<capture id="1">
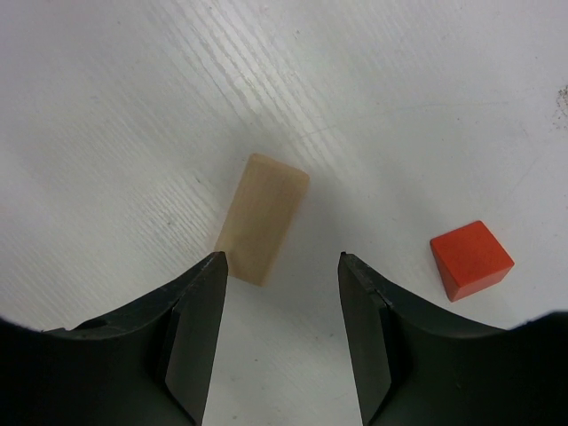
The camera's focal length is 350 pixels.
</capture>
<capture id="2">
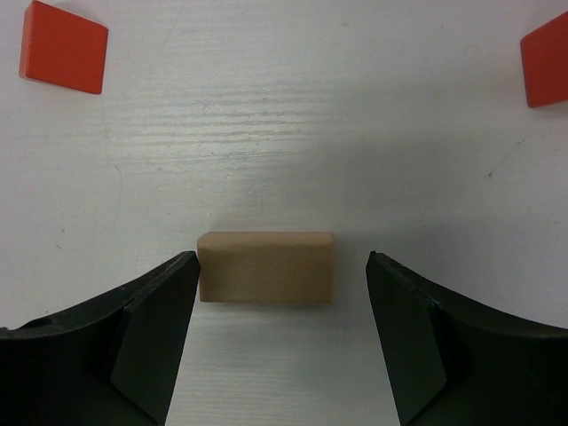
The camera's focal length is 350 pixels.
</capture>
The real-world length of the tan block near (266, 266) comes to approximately 56 millimeters.
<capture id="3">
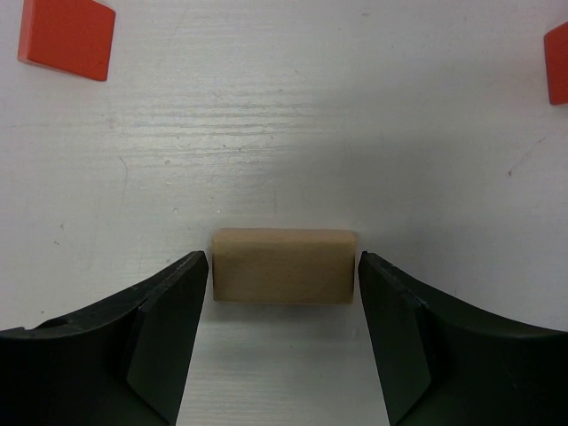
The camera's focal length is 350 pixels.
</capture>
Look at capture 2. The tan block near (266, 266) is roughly 31 millimeters across.
